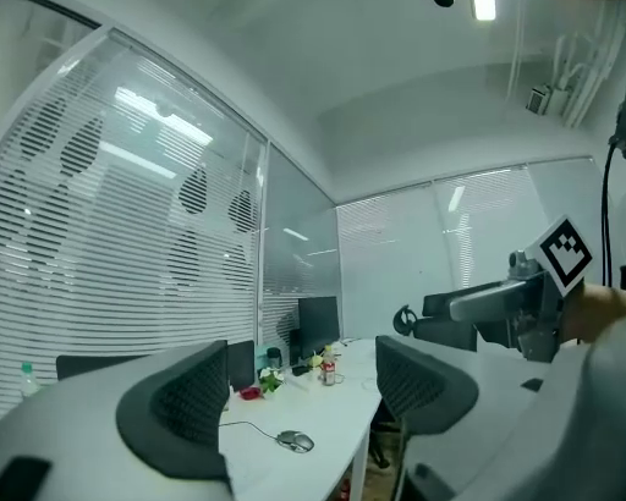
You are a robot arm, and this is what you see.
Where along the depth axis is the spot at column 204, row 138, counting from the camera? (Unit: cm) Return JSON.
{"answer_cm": 80.8}
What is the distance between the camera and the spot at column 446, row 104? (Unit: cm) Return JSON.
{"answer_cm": 172.4}
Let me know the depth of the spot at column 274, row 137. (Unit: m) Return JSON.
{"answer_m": 1.316}
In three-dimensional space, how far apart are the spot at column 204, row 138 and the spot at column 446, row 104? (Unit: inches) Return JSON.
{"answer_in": 110.1}
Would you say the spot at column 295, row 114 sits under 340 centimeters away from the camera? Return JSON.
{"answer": true}
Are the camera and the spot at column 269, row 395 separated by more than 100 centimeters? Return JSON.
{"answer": false}
